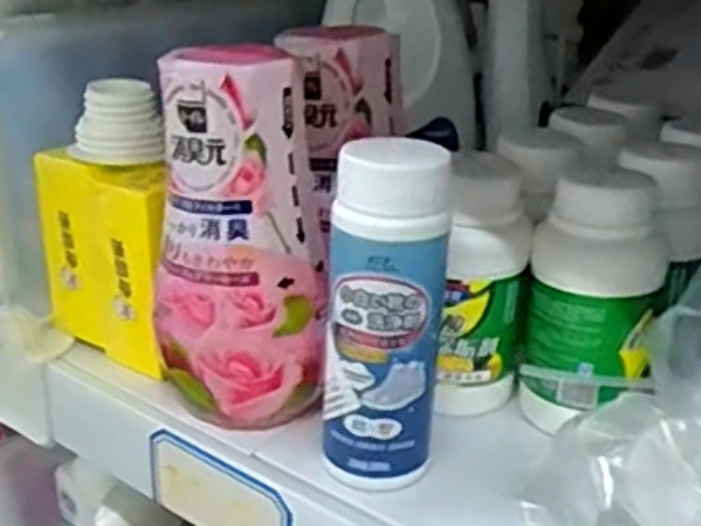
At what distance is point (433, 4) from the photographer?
0.57 m

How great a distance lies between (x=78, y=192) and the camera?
491 millimetres

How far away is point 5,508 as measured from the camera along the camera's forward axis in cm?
69.8

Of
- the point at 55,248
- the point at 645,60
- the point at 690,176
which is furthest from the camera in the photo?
the point at 645,60

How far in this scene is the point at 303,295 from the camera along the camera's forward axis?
427 millimetres

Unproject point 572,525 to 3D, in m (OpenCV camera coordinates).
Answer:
(0.088, 0.104, 0.369)

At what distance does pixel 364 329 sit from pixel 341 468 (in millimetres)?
76

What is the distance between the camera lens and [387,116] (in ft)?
1.59

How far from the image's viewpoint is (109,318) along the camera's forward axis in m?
0.50

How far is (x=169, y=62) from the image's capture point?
407 millimetres

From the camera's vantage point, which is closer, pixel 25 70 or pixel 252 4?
pixel 25 70

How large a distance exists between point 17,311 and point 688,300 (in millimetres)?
355

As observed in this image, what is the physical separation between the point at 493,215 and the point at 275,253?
0.10 meters

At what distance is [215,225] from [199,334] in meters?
0.05

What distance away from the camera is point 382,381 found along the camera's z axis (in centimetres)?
38.5

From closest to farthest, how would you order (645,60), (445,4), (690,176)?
1. (690,176)
2. (445,4)
3. (645,60)

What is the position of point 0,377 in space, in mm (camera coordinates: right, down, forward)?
(-201, 66, 528)

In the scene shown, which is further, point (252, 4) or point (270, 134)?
point (252, 4)

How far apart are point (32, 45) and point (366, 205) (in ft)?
0.79

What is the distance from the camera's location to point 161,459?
457 millimetres

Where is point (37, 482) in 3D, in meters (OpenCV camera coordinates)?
(-0.239, 0.167, 0.699)

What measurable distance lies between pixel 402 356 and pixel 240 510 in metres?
0.12

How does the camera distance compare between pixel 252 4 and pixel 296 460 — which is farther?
pixel 252 4
